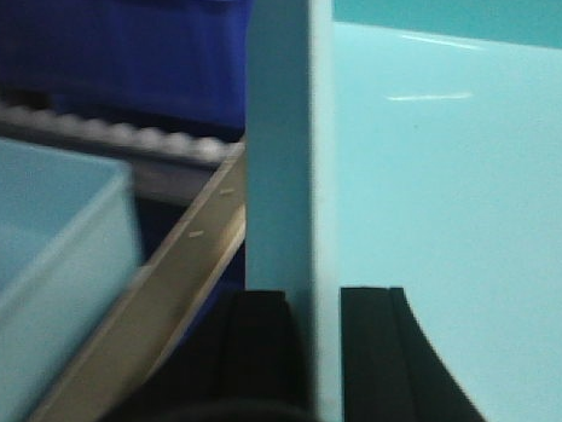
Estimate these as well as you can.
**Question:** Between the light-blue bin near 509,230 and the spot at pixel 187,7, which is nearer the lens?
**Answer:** the light-blue bin near 509,230

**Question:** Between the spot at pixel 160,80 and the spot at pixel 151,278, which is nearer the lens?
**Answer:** the spot at pixel 151,278

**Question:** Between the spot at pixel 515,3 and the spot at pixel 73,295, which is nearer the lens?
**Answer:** the spot at pixel 515,3

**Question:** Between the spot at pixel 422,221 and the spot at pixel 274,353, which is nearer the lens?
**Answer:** the spot at pixel 274,353

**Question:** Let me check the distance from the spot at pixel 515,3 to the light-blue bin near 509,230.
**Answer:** 8.9 centimetres

